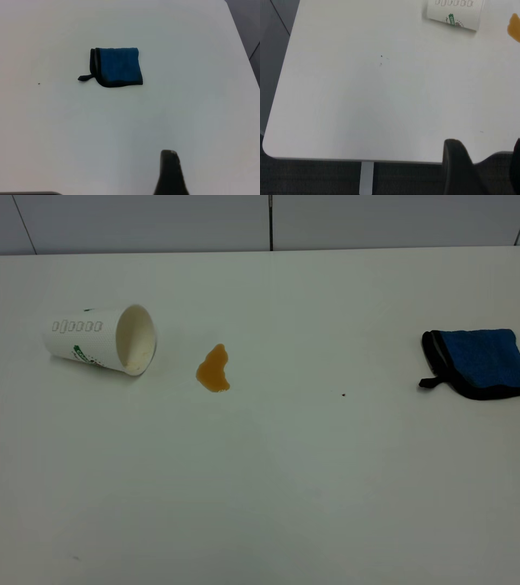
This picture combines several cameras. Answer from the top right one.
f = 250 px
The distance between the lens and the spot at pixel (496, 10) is 640 mm.
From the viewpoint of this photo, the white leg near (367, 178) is 1323 mm away.
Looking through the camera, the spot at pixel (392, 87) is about 550 mm away.
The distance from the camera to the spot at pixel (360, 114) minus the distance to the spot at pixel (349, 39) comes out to -85 mm.
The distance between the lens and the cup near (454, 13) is 557 mm.
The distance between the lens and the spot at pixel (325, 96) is 545 mm.
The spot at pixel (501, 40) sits 599 mm from the camera.
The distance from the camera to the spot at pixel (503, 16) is 630 mm.
